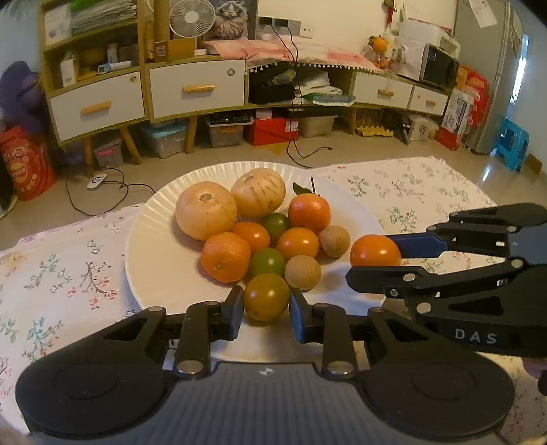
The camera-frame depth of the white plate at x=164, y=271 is 17.8 cm.
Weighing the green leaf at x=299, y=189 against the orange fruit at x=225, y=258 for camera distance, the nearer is the orange fruit.
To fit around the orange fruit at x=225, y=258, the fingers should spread 3.6 cm.
